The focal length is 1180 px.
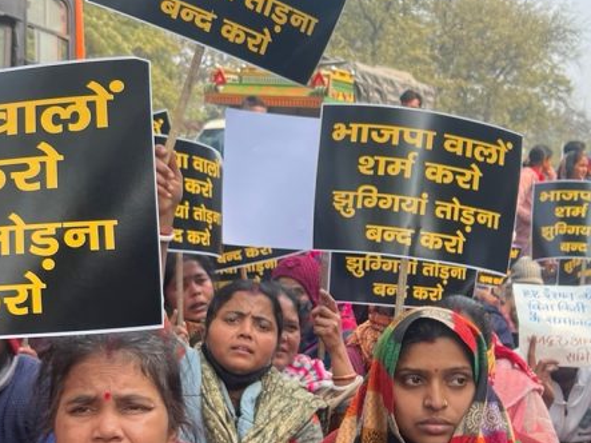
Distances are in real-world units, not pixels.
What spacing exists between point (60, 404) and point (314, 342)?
358cm

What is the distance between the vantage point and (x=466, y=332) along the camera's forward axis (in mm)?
2814

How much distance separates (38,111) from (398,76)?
23.7 metres

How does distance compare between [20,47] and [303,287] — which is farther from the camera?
[20,47]

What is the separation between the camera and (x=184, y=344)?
4129 millimetres

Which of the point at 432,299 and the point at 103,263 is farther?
the point at 432,299

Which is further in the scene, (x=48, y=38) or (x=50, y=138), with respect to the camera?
(x=48, y=38)

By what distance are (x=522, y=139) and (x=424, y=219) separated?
671 mm

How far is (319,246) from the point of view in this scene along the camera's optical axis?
4.94 m

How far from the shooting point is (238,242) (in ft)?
18.2

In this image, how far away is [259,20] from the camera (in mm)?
4459

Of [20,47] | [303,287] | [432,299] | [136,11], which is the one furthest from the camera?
[20,47]

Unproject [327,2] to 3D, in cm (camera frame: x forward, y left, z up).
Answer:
(460, -13, 84)

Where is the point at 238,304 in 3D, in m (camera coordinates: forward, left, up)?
(4.06, 0.20, -0.29)

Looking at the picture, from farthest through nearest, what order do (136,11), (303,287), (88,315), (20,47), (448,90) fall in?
1. (448,90)
2. (20,47)
3. (303,287)
4. (136,11)
5. (88,315)

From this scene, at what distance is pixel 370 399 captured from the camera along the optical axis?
2.85 m

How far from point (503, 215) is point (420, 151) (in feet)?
1.48

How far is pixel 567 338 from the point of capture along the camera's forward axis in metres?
5.07

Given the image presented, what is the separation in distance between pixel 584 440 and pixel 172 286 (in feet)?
6.78

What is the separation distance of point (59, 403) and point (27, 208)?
461mm

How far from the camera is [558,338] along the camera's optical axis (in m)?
5.08

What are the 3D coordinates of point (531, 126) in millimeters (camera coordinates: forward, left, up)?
(41873, -8402, 3379)

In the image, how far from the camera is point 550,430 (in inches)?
157
